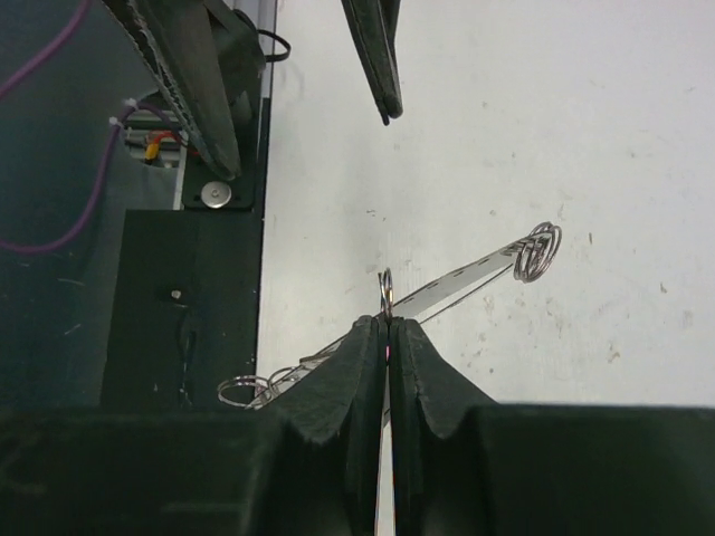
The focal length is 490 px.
Query: closest to cam between pixel (558, 32) and pixel (242, 193)?
Result: pixel (242, 193)
Query: Could you work out the distance between pixel (26, 175) and pixel (242, 193)? In cm, please. Digits only.
Result: 21.6
Query: Could you work out the distance between pixel (558, 32) and pixel (113, 65)? In cm, please. Digits only.
Result: 52.6
Query: Where along the depth axis is pixel (113, 65), counting from the camera? In cm, please. Digits only.
Result: 54.9
Query: i need the depth for pixel (26, 175)
In cm, please. Digits only.
Result: 50.8
Query: What's the depth to pixel (587, 77)? In cm, please. Digits only.
Result: 56.9
Query: What's the 3D distance pixel (314, 97) to pixel (632, 61)? In cm, please. Digits only.
Result: 40.1
Query: How far into the scene is pixel (314, 97), counting from the camera? In cm, please. Digits only.
Result: 54.8
